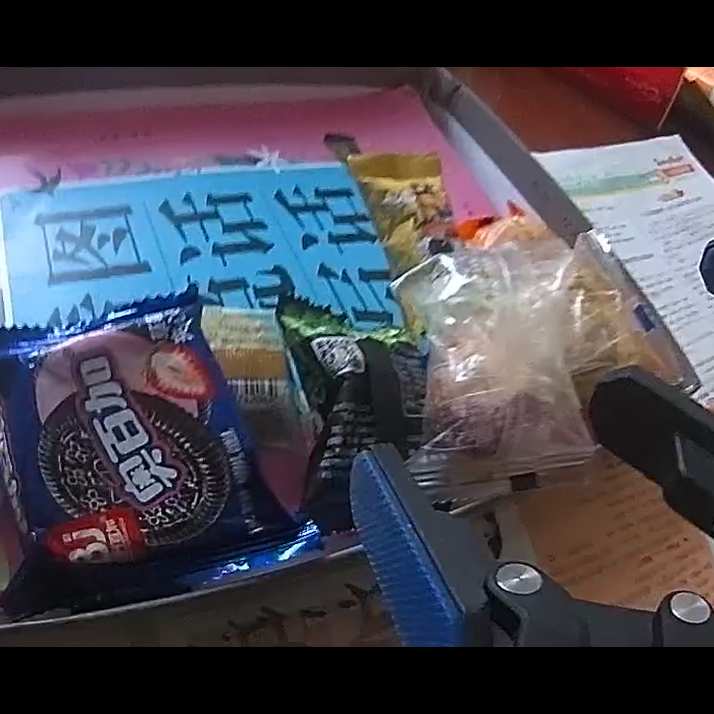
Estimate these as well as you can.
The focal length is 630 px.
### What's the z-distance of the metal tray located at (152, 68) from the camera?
25.9 cm

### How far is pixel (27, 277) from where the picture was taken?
19.5 cm

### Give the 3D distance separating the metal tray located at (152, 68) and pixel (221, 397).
19.6 cm

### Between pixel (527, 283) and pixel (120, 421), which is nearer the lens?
Pixel (120, 421)

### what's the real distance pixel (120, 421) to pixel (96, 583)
3.6 cm

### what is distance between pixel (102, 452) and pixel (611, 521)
19.4 cm

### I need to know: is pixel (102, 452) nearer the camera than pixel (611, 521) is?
Yes

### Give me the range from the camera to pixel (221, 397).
14.0 cm

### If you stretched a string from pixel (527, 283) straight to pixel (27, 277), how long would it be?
16.4 cm

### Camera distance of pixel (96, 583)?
12.0 cm

